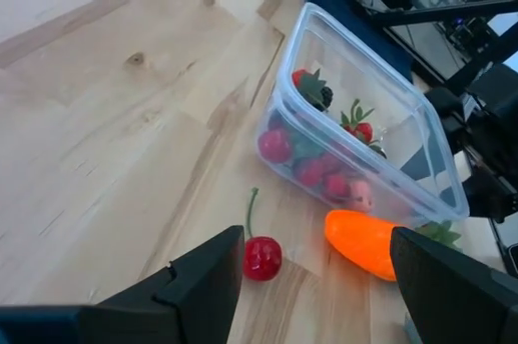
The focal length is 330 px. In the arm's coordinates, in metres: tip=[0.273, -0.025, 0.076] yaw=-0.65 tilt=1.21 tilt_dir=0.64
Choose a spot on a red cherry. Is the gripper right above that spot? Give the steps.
Red cherry: at (263, 258)
Going straight down, the gripper lands at: (228, 304)
Error right in the image ~ 0.008 m
Error up in the image ~ 0.020 m
Image right, in the arm's axes = (cos(yaw), sin(yaw)) = (cos(-0.65), sin(-0.65)) = (0.796, -0.605)
Image up, in the arm's axes = (-sin(yaw), cos(yaw)) = (0.605, 0.796)
Move = error right * image right + error up * image up = 0.008 * (0.796, -0.605) + 0.020 * (0.605, 0.796) = (0.018, 0.011) m
New position = tip + move = (0.273, -0.025) + (0.018, 0.011) = (0.291, -0.014) m
Length of the move = sqrt(0.018**2 + 0.011**2) = 0.021 m
Lined up (within 0.02 m)? 0.021 >= 0.02, so no
